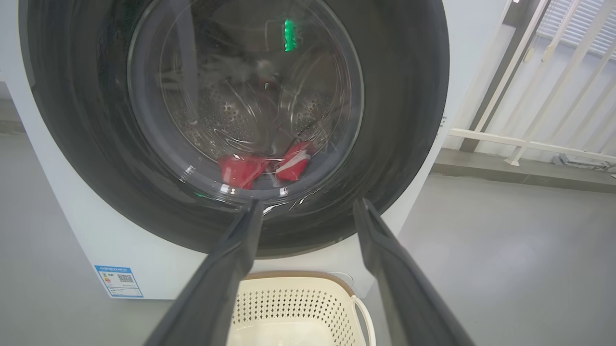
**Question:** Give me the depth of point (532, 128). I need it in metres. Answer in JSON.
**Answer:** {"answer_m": 1.331}

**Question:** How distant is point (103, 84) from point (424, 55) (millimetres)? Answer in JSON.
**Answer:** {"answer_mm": 366}

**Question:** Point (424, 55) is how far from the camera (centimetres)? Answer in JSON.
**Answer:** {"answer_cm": 25.3}

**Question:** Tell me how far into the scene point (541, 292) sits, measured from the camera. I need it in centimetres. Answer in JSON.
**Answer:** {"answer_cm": 70.5}

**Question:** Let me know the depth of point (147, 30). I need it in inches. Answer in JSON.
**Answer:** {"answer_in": 9.9}

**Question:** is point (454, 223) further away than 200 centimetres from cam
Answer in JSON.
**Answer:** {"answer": false}

